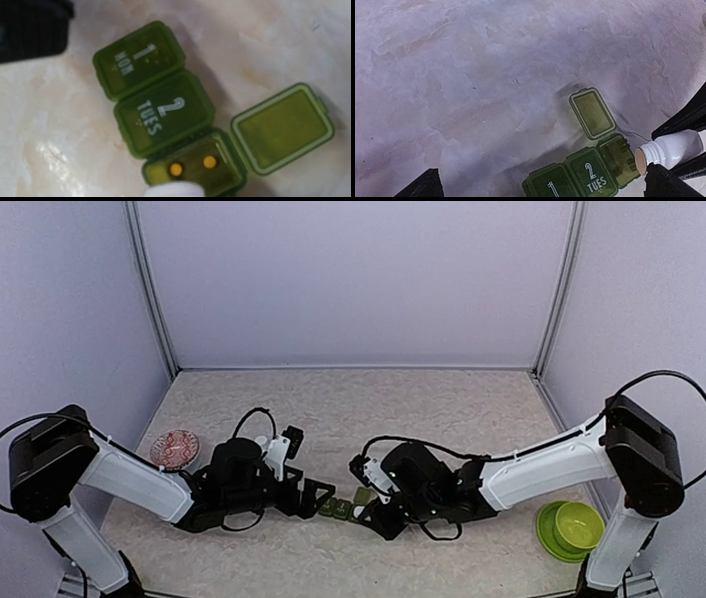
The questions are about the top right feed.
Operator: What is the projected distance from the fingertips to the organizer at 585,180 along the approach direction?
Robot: 3.4cm
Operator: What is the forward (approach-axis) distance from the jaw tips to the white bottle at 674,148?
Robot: 3.7cm
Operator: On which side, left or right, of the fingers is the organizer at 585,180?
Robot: Right
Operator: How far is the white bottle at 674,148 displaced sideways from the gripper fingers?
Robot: Right by 8.9cm
